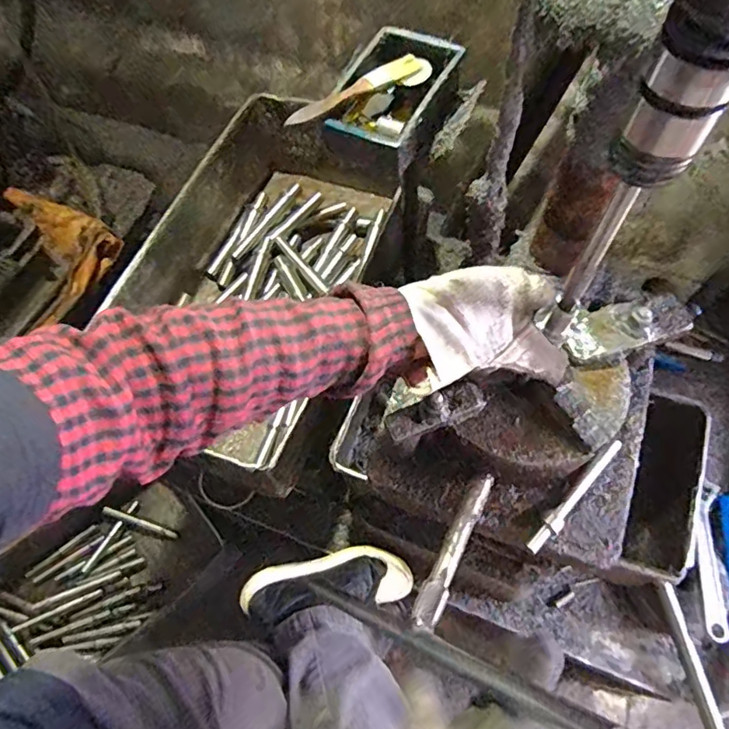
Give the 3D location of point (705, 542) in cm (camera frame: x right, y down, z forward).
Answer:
(53.8, 28.1, 85.5)

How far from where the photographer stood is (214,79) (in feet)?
5.844

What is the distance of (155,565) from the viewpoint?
1312 millimetres

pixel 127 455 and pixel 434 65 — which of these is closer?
pixel 127 455

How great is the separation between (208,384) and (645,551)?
701 mm

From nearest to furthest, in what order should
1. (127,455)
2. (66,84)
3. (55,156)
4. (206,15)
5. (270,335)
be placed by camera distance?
(127,455) → (270,335) → (55,156) → (206,15) → (66,84)

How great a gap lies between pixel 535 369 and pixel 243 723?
19.04 inches

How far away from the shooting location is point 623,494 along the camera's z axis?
56.5 centimetres

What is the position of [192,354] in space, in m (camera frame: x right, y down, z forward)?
(-0.113, -0.006, 0.356)

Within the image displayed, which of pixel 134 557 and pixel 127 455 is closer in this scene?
pixel 127 455

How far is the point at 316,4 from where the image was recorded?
1291 millimetres

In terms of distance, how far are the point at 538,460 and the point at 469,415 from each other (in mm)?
75

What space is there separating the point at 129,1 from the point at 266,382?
5.438 feet

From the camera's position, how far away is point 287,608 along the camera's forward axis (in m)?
0.733

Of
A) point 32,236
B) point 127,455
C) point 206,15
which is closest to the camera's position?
point 127,455

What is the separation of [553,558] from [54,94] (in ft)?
6.812

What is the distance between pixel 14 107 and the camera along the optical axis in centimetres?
111.6

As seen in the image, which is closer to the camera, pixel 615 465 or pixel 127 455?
pixel 127 455

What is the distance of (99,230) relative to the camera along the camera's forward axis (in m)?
1.165

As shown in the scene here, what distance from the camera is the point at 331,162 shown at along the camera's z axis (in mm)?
1056

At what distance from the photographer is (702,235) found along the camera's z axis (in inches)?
55.89

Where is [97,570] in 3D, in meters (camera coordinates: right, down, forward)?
(-0.640, 0.495, 1.298)

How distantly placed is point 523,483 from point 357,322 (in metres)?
0.282
